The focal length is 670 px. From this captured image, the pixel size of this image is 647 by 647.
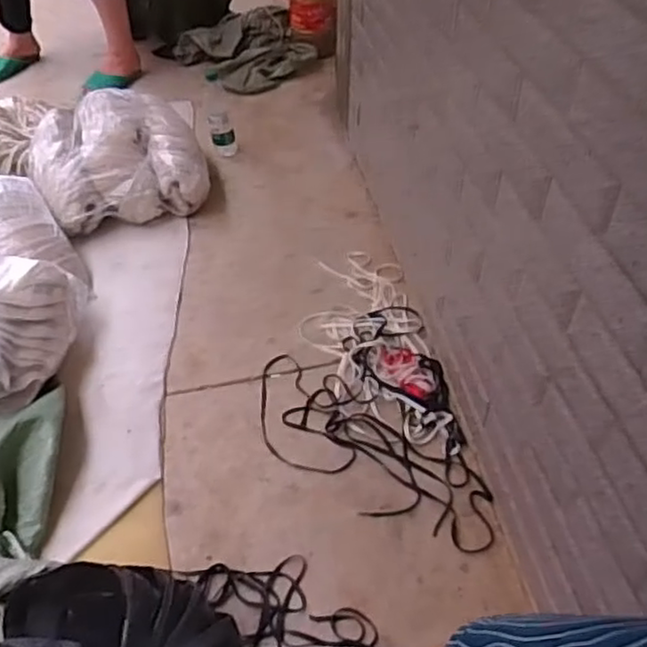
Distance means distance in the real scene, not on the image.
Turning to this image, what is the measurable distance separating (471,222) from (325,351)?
437 mm

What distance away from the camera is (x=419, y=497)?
1107mm

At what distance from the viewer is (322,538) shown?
1045 mm

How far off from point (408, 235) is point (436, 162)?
0.935 ft

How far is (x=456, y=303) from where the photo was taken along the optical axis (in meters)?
1.167

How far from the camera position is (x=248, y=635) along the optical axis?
3.084ft

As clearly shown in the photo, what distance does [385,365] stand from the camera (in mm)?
1305

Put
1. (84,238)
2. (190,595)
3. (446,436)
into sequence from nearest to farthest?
1. (190,595)
2. (446,436)
3. (84,238)

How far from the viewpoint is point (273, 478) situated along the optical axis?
1.133 metres

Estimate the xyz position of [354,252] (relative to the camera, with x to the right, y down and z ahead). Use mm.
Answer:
(75, -168, 1586)

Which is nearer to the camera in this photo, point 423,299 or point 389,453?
point 389,453

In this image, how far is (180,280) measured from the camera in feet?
5.027

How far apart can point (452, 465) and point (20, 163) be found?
1353 mm

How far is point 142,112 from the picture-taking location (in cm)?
172.6

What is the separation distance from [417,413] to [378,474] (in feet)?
0.477

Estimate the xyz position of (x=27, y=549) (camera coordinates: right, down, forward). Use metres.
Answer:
(-0.453, 0.347, 1.021)

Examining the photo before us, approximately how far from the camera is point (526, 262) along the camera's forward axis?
2.837 ft

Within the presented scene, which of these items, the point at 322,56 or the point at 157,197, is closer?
the point at 157,197

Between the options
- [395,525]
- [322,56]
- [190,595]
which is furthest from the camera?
[322,56]

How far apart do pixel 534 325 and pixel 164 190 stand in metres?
1.059

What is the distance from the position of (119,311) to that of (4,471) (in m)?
0.465

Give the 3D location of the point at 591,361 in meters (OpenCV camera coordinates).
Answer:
(0.289, 0.041, 0.714)

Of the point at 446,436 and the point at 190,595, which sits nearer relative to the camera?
the point at 190,595
